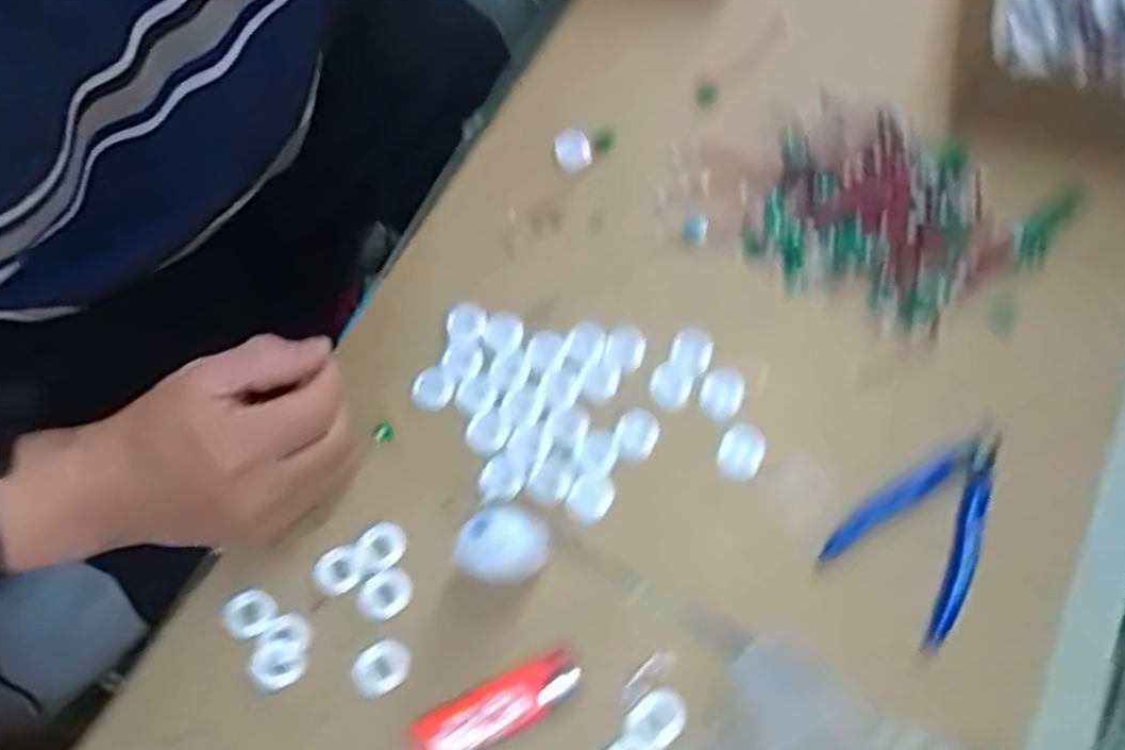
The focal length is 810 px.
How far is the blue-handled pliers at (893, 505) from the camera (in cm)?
41.8
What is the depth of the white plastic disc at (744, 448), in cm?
44.3
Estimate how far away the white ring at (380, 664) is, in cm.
41.4
